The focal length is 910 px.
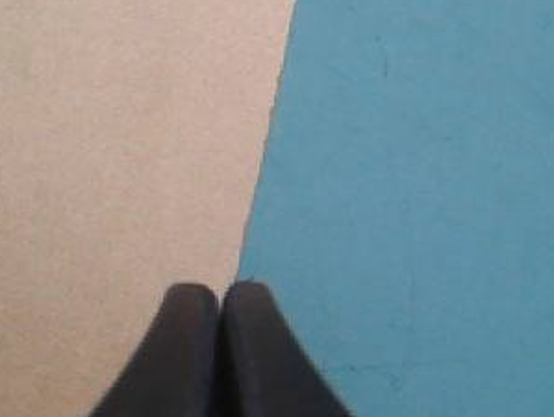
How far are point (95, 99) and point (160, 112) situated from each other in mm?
17

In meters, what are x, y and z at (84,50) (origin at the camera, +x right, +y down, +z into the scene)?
(-0.051, -0.041, 0.235)

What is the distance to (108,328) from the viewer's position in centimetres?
22.8

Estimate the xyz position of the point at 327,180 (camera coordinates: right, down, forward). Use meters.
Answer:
(0.013, -0.007, 0.243)

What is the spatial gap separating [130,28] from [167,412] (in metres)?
0.166

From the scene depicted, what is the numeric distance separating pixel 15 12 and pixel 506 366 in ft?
0.515

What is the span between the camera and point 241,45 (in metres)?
0.243

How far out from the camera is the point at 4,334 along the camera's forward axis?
0.223m

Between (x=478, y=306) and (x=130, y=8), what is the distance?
121 millimetres

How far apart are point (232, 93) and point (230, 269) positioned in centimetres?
4.6

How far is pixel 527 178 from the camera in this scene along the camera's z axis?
254mm

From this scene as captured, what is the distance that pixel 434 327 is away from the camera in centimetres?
24.5

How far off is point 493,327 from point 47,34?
13.9 centimetres

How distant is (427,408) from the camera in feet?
0.795

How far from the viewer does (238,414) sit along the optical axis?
9.2cm

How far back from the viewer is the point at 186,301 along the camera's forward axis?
0.112 metres

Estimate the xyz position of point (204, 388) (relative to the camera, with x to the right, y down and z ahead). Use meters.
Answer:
(-0.007, 0.018, 0.094)

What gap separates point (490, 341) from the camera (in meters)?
0.247
